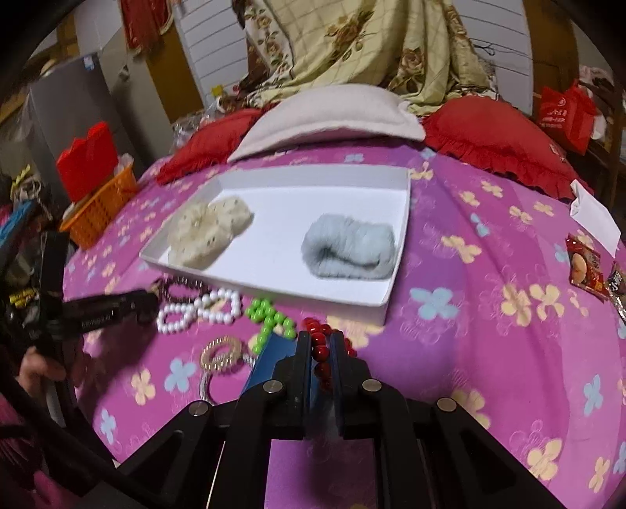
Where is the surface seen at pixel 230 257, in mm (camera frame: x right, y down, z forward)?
(-101, -25, 274)

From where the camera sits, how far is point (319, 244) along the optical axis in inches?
7.85

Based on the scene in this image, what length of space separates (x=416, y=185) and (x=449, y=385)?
0.868ft

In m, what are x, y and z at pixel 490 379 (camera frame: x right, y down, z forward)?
(0.127, 0.073, 0.129)

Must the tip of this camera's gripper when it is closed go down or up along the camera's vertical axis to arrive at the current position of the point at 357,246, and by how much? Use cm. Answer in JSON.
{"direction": "up", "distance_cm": 6.2}

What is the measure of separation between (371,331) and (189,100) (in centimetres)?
160.2

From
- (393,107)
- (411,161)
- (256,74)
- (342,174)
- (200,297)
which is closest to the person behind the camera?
(200,297)

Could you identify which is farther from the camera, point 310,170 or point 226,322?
point 310,170

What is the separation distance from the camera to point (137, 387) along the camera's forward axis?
181mm

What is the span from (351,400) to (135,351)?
10.45 inches

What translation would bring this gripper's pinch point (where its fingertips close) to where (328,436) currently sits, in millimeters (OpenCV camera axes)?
(8, 68, 6)

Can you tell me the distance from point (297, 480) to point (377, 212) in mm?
274

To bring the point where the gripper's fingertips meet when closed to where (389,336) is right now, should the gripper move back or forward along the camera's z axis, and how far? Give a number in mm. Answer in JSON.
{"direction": "forward", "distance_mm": 45}

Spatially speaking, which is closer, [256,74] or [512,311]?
[512,311]

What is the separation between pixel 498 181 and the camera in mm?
278

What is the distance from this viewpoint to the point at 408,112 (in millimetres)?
386

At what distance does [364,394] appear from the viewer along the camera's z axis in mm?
70

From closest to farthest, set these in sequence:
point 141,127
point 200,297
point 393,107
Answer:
point 200,297 → point 393,107 → point 141,127

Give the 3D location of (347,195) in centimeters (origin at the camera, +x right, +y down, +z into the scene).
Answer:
(4.3, -11.0, 30.7)

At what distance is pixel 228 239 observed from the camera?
0.927ft

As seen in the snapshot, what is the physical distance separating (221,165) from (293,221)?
0.380 metres

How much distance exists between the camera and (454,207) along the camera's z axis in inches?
9.79

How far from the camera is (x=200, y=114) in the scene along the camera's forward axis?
0.849 metres

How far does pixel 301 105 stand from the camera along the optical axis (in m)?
0.420

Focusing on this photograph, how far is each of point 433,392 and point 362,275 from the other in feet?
0.373

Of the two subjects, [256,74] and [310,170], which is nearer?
[310,170]

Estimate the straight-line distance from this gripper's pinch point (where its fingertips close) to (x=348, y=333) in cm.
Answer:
6.0
